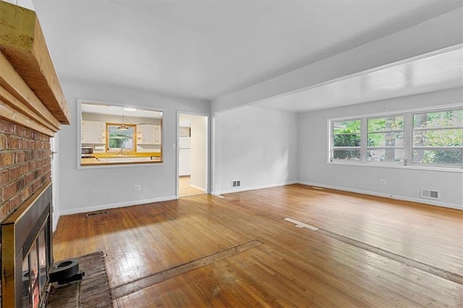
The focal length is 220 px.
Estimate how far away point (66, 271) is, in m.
1.89
